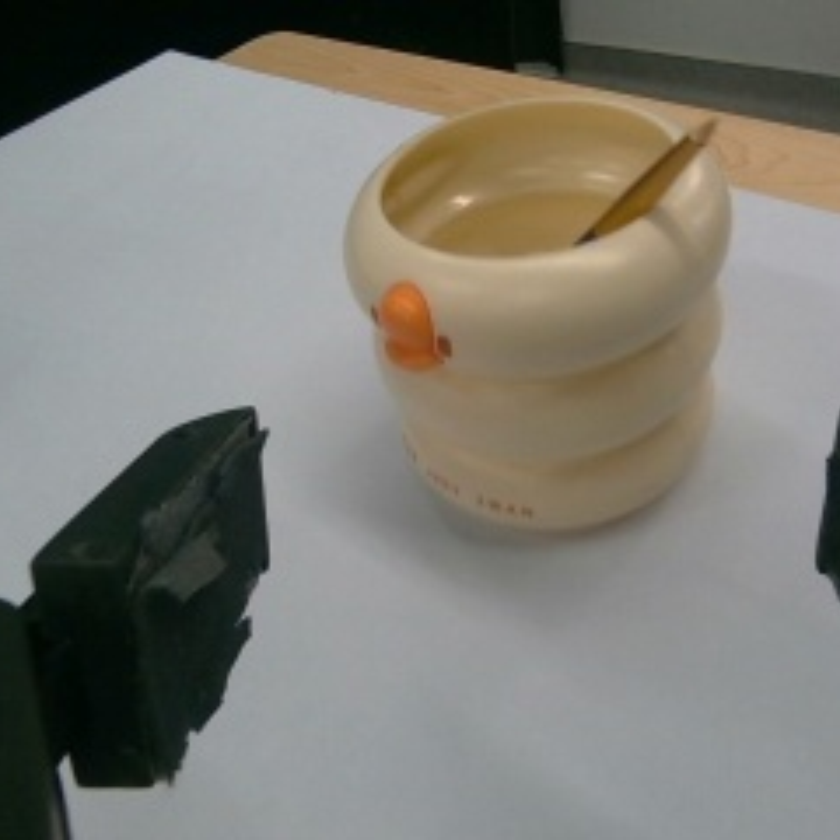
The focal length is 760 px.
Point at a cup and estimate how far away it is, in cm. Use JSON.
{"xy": [537, 334], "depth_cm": 17.4}
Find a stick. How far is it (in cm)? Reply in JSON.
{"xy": [642, 183], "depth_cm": 18.9}
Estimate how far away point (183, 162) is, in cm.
45.6
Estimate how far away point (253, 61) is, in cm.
60.2
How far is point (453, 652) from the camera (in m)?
0.217
